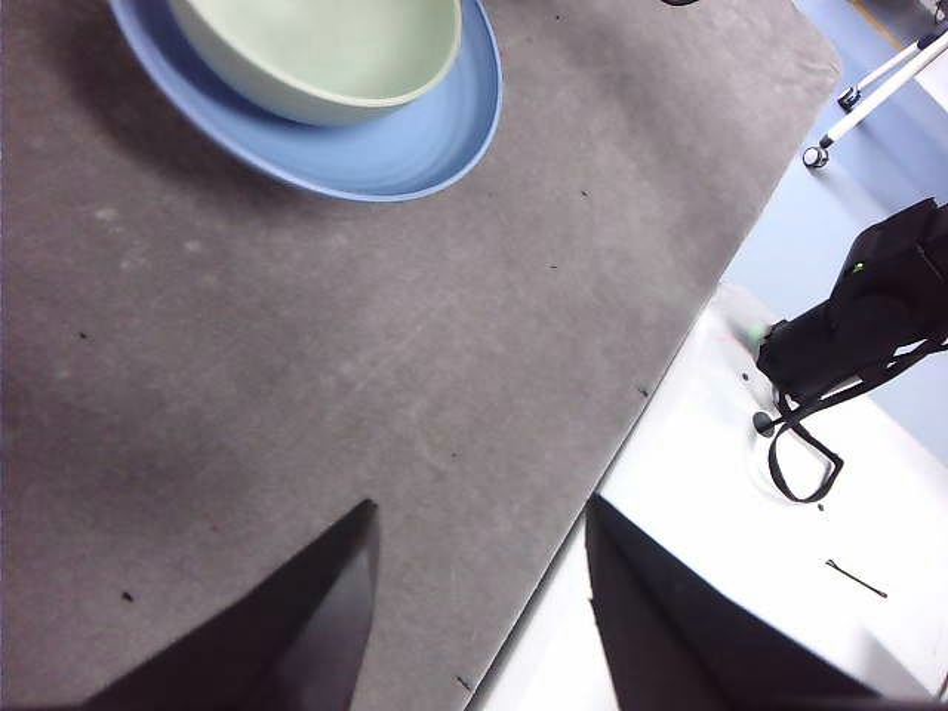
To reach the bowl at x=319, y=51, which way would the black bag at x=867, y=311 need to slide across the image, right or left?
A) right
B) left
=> B)
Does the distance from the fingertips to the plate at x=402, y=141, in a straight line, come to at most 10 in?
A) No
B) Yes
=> A)
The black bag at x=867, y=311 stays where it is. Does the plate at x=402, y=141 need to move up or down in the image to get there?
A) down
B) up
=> A)
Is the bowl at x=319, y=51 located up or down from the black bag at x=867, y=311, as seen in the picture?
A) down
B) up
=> B)
